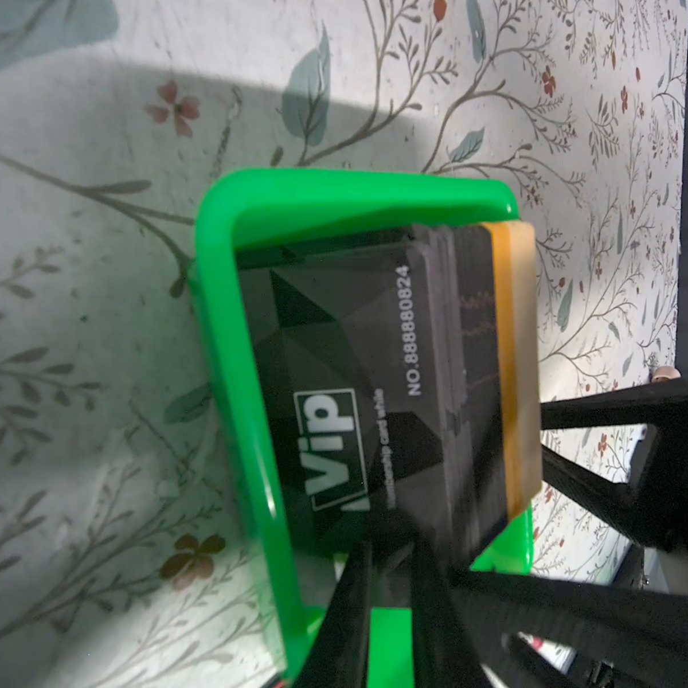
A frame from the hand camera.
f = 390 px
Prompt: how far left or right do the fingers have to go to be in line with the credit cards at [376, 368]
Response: left by 2 millimeters

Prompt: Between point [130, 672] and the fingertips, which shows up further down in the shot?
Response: point [130, 672]

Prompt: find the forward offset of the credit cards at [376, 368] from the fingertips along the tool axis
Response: about 13 millimeters

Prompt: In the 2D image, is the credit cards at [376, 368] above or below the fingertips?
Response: above

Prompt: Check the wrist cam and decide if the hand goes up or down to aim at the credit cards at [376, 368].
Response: up

